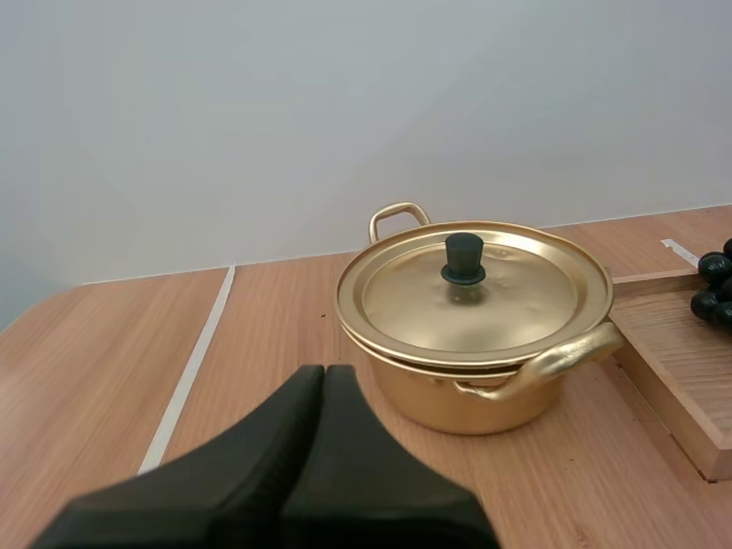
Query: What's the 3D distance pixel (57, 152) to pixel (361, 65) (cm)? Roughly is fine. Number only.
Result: 31
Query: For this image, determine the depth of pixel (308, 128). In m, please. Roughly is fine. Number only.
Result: 0.43
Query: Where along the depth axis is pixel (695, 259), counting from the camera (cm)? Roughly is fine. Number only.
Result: 41
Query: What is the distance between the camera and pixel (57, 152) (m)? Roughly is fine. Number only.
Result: 0.43
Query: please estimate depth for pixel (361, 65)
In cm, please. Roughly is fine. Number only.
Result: 41
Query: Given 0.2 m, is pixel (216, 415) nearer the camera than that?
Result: Nope
